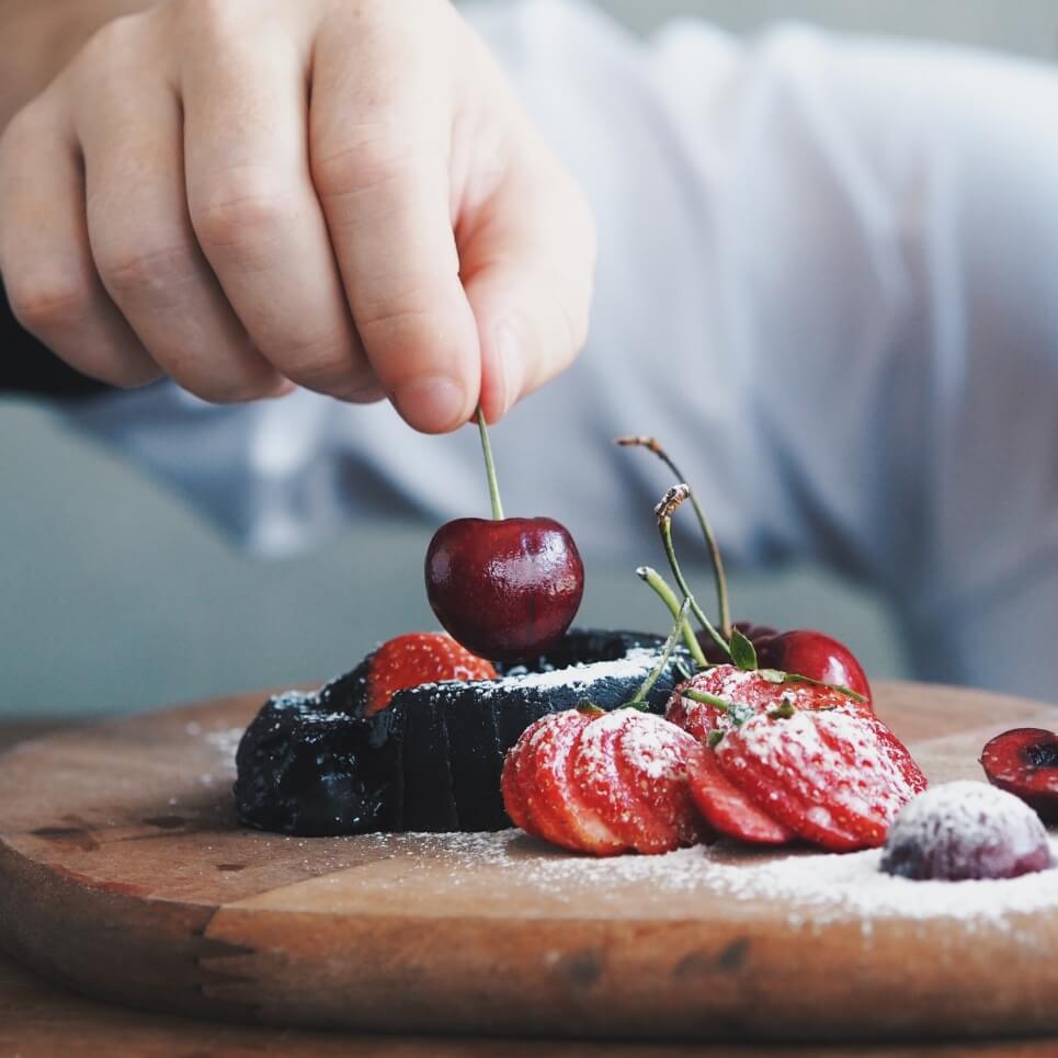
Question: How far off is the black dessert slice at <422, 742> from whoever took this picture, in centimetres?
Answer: 35

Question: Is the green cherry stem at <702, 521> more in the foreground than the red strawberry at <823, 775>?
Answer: no

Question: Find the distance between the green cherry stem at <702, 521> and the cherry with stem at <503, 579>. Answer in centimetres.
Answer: 5

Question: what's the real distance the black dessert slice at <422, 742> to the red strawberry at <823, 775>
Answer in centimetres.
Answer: 7

